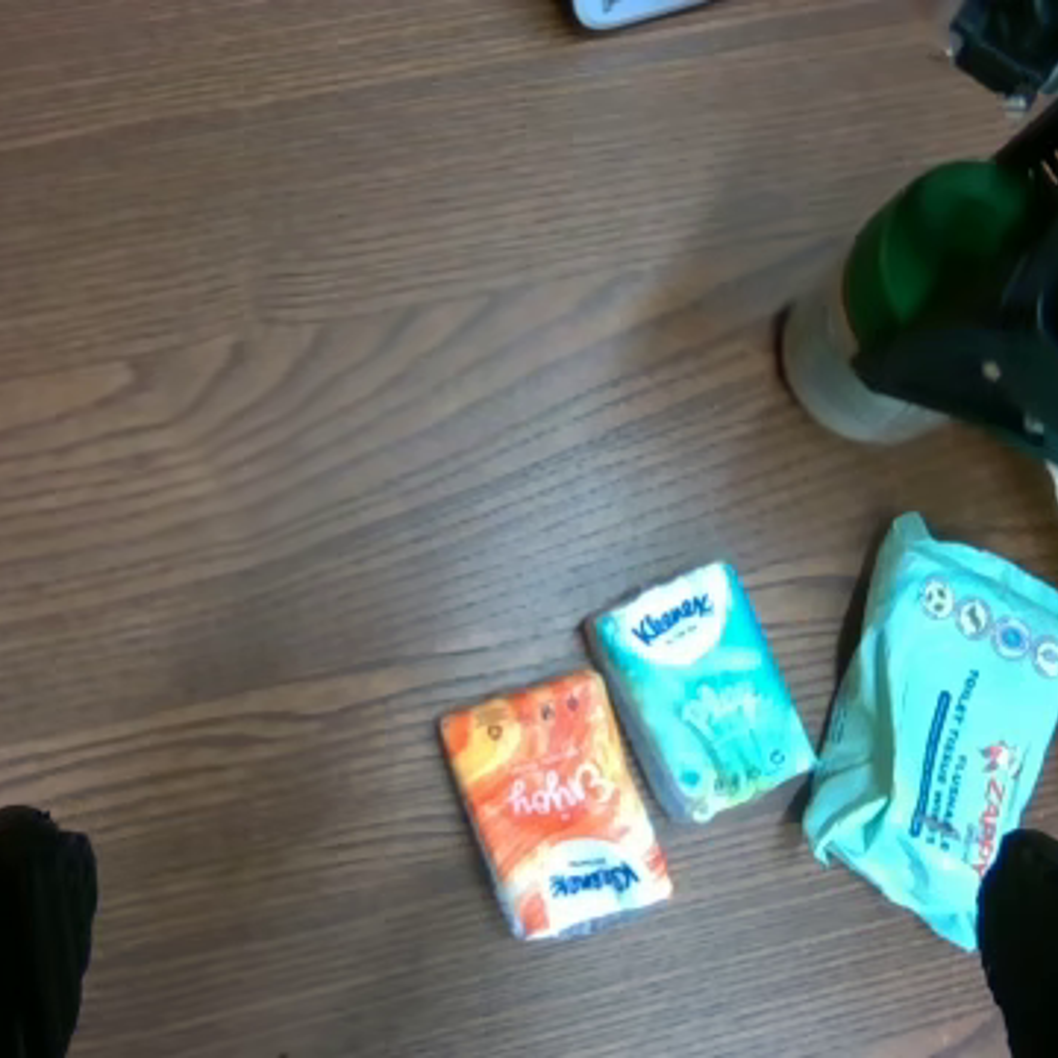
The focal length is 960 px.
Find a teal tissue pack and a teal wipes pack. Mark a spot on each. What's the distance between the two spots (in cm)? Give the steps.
Teal tissue pack: at (680, 645), depth: about 30.3 cm
Teal wipes pack: at (953, 689), depth: about 31.6 cm
Offset in the image plane: about 9.4 cm
Depth offset = 31.6 - 30.3 = 1.3 cm
Distance = sqrt(offset in the image plane^2 + depth offset^2) = sqrt(9.4^2 + 1.3^2) = 9.5 cm
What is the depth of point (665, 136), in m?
0.363
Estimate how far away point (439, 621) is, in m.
0.327
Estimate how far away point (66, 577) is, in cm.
31.7
